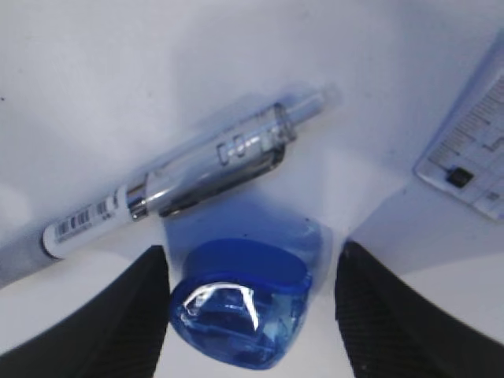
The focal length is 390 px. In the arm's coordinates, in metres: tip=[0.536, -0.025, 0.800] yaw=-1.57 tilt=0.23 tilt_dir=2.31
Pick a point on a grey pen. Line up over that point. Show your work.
Grey pen: pixel (182, 185)
Spot straight below the gripper: (249, 255)
Gap right in the picture ≈ -0.018 m
Gap up in the picture ≈ 0.027 m
Picture right, in the arm's axes = (cos(yaw), sin(yaw)) = (cos(-1.57), sin(-1.57)) = (0.001, -1.000)
Picture up, in the arm's axes = (-sin(yaw), cos(yaw)) = (1.000, 0.001)
Move = gap right × picture right + gap up × picture up = -0.018 × (0.001, -1.000) + 0.027 × (1.000, 0.001) = (0.027, 0.018) m
Target = tip + move = (0.536, -0.025) + (0.027, 0.018) = (0.563, -0.007) m
Length of the move = √(0.027² + 0.018²) = 0.032 m
Lined up to begin with (within 0.02 m)? 0.032 ≥ 0.02, so no
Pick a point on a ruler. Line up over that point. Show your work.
Ruler: pixel (472, 150)
Spot straight below the gripper: (249, 255)
Gap right in the picture ≈ 0.056 m
Gap up in the picture ≈ 0.039 m
Picture right, in the arm's axes = (cos(yaw), sin(yaw)) = (cos(-1.57), sin(-1.57)) = (0.001, -1.000)
Picture up, in the arm's axes = (-sin(yaw), cos(yaw)) = (1.000, 0.001)
Move = gap right × picture right + gap up × picture up = 0.056 × (0.001, -1.000) + 0.039 × (1.000, 0.001) = (0.039, -0.056) m
Target = tip + move = (0.536, -0.025) + (0.039, -0.056) = (0.575, -0.081) m
Length of the move = √(0.039² + (-0.056)²) = 0.068 m
Lined up to begin with (within 0.02 m)? 0.068 ≥ 0.02, so no
